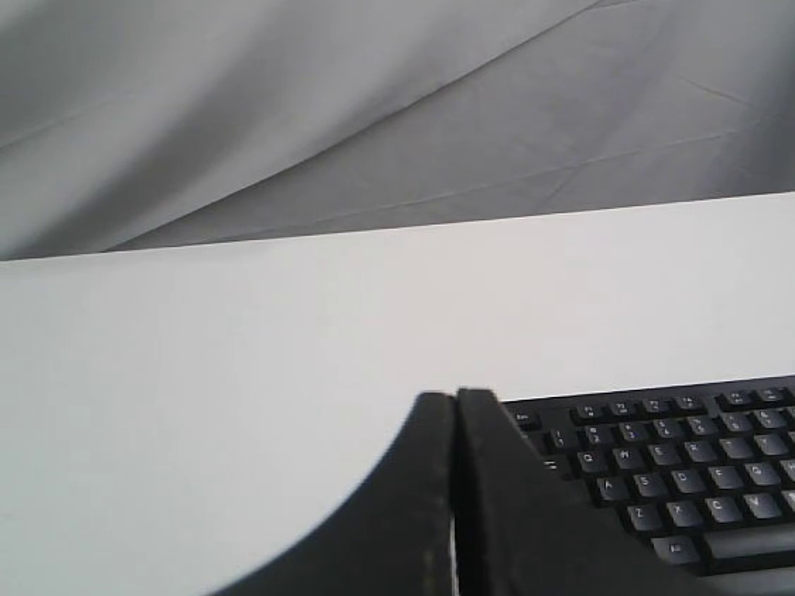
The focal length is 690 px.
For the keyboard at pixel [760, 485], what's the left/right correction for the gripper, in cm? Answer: right 14.8 cm
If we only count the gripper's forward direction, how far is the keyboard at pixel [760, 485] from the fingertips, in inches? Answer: 7.2 in
